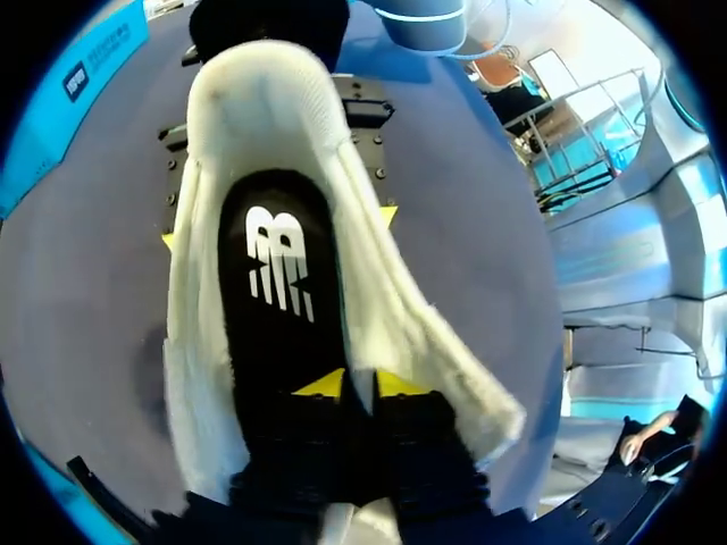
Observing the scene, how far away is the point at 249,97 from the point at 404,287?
0.259 ft

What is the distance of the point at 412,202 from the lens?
0.19 metres

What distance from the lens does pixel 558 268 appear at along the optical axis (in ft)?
1.48

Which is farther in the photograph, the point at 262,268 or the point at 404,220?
the point at 404,220

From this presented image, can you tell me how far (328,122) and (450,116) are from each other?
0.857 feet

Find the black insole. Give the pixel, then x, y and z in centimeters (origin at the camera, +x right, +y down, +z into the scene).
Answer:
(277, 305), at (-4.0, 1.3, 10.9)

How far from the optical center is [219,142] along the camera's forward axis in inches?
2.42

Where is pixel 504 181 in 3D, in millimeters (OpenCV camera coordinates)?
(177, -119, 241)

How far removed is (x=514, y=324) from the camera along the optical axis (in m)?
0.20

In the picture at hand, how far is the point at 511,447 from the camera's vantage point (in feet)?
0.60

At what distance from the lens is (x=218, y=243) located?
0.10 m

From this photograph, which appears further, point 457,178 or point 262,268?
point 457,178

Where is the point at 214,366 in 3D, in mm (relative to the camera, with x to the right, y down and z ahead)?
(-60, 36, 79)

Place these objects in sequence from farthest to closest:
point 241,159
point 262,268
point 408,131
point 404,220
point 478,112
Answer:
point 478,112, point 408,131, point 404,220, point 262,268, point 241,159

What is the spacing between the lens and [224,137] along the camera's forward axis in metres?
0.06

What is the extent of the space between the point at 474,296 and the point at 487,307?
20 mm

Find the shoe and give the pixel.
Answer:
(393, 317)

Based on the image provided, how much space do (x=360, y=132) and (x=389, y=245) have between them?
2.89 inches

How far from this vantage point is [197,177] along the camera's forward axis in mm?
61
